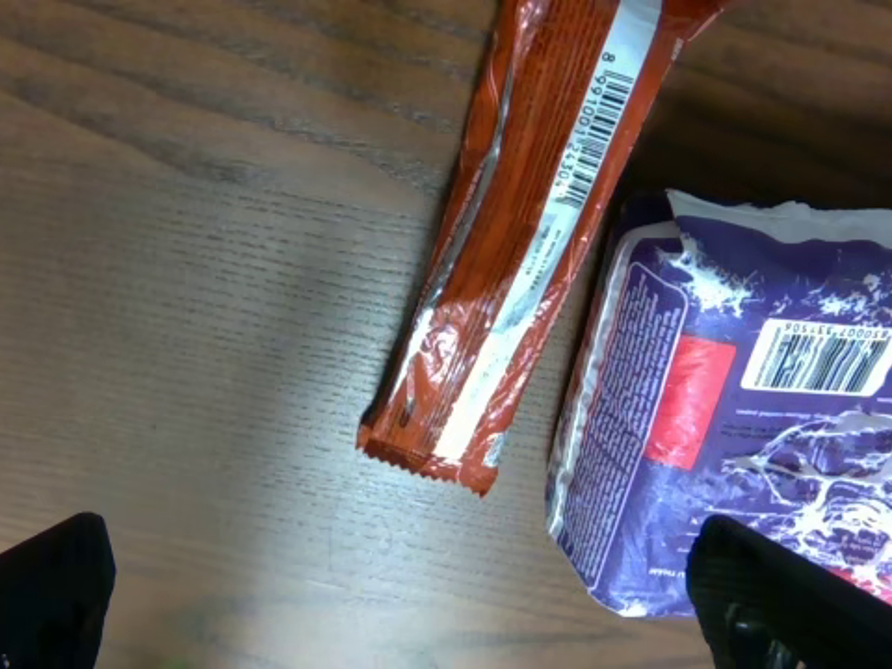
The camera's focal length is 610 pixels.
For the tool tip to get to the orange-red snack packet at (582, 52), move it 4.2 cm to the right, 7.0 cm up and 7.9 cm forward.
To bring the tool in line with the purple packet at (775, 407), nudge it right.
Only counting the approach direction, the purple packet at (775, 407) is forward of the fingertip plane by 5.3 cm.
